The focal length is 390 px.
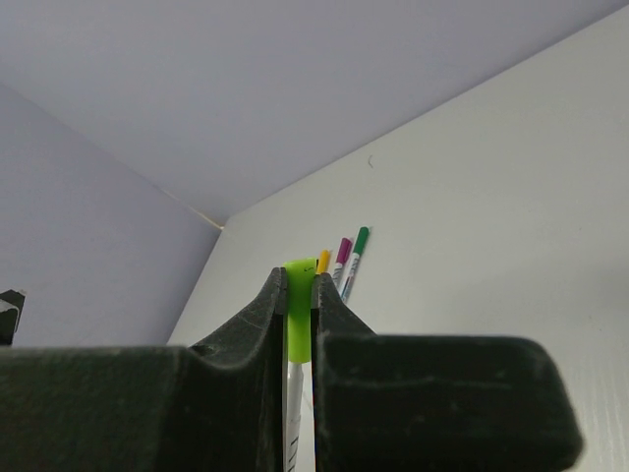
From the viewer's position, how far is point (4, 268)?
69.0 centimetres

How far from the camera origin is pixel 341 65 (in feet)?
1.892

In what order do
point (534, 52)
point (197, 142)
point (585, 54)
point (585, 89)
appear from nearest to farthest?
point (585, 89) → point (585, 54) → point (534, 52) → point (197, 142)

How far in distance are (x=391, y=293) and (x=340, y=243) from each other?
0.490 feet

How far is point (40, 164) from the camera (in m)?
0.776

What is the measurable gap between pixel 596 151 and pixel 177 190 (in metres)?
0.839

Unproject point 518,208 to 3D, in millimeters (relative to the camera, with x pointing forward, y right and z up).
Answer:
(375, 192, 24)

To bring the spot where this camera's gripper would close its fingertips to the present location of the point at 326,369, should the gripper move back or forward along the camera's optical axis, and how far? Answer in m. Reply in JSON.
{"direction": "back", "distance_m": 0.109}

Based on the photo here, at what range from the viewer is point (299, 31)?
54.8 centimetres

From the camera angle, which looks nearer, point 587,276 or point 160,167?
point 587,276

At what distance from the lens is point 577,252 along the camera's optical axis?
1.017 ft

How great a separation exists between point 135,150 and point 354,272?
0.621 metres

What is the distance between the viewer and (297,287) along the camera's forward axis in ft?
0.465

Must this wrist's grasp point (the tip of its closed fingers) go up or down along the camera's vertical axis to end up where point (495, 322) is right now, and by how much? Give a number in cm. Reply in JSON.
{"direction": "down", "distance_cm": 5.8}

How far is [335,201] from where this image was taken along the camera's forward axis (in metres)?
0.643

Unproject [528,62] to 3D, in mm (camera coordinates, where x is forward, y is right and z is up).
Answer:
(496, 268, 221)

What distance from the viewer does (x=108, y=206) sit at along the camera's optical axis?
848mm

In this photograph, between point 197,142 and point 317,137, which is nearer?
point 317,137

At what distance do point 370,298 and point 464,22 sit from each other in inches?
14.55

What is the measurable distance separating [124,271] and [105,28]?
474 millimetres

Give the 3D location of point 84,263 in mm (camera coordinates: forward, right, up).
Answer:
(783, -486, -61)

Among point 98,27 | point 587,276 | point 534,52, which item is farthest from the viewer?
point 98,27

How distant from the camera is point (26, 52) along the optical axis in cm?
69.7

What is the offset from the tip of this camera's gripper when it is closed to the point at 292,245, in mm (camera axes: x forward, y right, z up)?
(510, -47, -4)

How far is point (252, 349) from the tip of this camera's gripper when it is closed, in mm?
75

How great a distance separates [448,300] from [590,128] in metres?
0.217

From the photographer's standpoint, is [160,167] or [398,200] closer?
[398,200]
